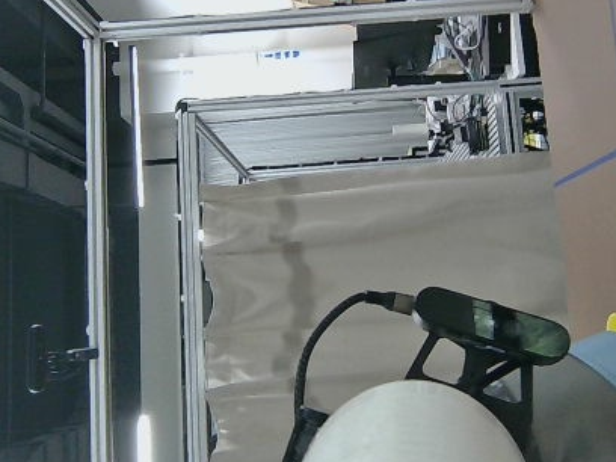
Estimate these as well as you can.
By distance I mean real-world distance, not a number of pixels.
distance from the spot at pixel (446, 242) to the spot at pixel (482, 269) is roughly 0.4ft
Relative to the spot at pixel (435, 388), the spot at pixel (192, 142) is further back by 5.9ft.
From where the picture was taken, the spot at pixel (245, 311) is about 6.6ft away.
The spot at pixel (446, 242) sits 6.5ft from the camera.
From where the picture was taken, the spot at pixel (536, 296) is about 6.4ft away.
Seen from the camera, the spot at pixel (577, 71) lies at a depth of 3.9ft.
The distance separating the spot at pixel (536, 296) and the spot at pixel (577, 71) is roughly 3.0ft.
